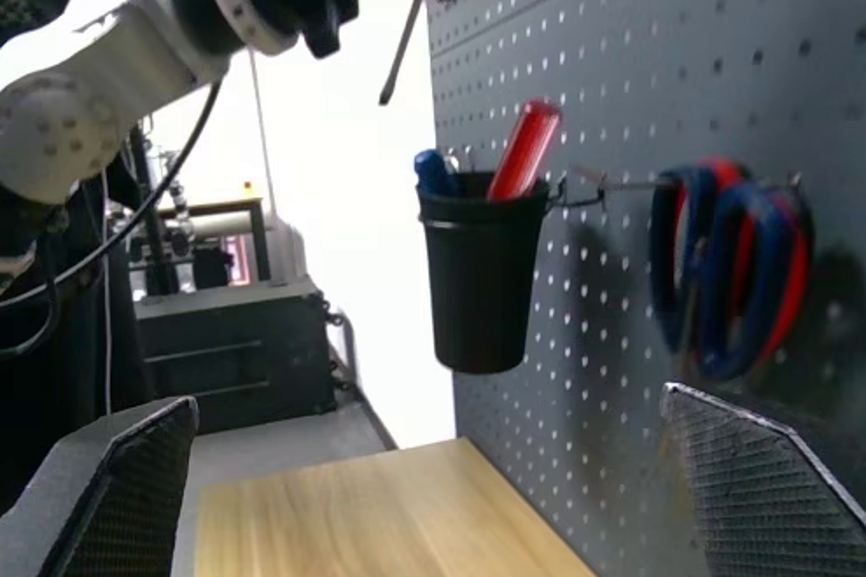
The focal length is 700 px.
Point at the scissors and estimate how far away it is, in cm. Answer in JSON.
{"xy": [730, 280], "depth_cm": 28.0}
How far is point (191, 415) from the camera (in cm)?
10.3
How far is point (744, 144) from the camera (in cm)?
28.6
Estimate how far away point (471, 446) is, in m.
0.74
